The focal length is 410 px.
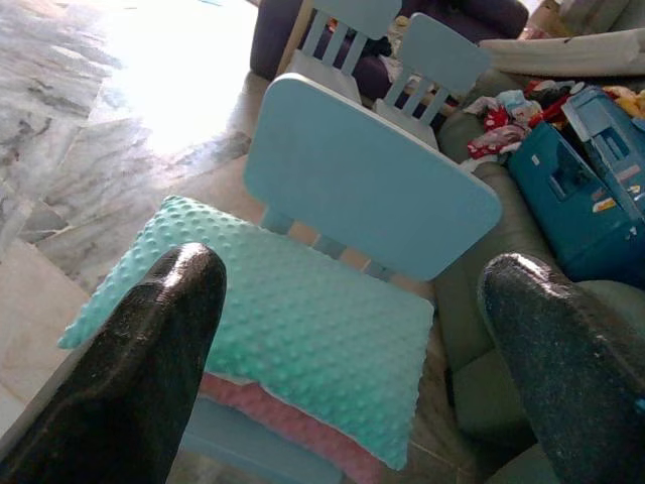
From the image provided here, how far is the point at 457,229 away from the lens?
0.599m

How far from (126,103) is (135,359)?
158.2 centimetres

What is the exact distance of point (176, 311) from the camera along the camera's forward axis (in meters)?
0.074

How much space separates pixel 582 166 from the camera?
1065mm

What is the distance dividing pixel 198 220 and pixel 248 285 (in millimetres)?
128

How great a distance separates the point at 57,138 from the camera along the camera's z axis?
3.774 ft

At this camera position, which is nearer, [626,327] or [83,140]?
[626,327]

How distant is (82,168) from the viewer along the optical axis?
3.665 ft

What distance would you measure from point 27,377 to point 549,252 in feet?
3.798

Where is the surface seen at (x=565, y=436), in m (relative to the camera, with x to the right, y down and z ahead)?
(0.042, 0.034, 0.073)

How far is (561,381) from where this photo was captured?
2.91 inches

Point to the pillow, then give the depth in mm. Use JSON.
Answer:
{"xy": [293, 322], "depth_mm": 491}

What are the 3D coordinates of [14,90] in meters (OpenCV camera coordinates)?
(-0.919, -0.449, 1.202)

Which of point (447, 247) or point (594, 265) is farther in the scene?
point (594, 265)

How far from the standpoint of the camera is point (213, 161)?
140.9cm

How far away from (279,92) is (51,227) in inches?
29.26

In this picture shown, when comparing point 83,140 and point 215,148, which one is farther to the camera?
point 215,148

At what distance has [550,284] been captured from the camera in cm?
8.3
